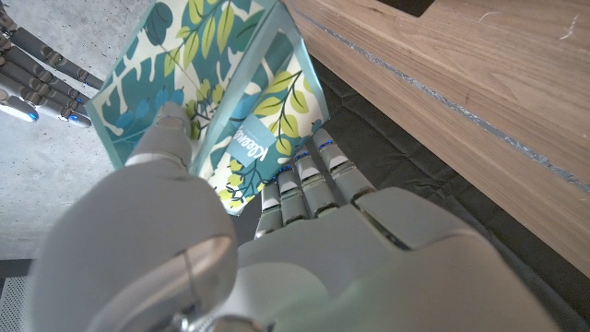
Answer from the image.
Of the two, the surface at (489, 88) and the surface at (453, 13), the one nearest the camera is the surface at (453, 13).
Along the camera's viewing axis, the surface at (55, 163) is 82 centimeters out.
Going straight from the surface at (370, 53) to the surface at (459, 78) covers 20 centimeters.
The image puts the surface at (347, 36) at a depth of 46 centimeters.
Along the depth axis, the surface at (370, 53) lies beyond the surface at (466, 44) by 21 centimeters.
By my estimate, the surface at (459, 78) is 27 centimeters from the camera.
